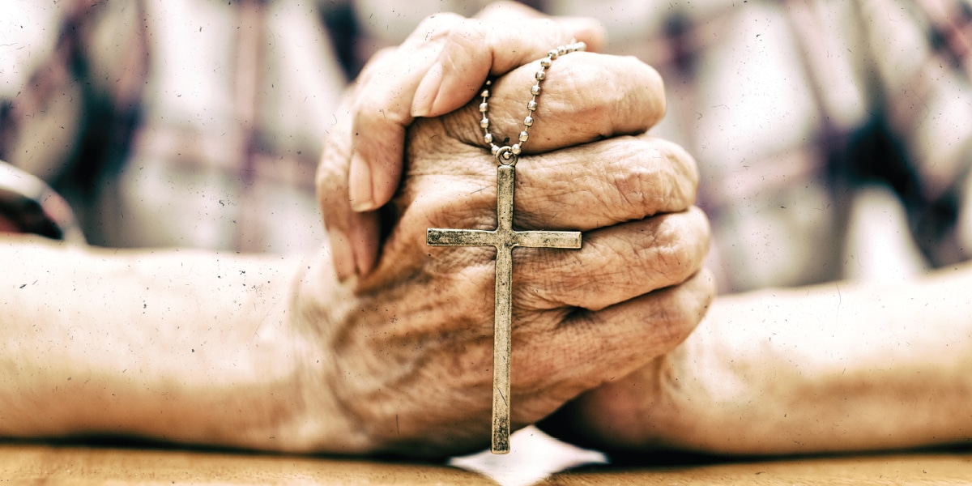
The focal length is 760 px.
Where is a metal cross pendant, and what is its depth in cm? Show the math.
Position in the image: (505, 283)
Endpoints: (499, 453), (507, 147)
Span in pixels = sqrt((507 - 499)**2 + (453 - 147)**2) = 306 px
Physical span ~ 7.2 cm
Depth = focal length * physical span / span in pixels = 760 * 7.2 / 306 = 17.9 cm
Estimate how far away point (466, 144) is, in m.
0.184
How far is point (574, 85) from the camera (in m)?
0.173
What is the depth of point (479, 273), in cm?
18.1
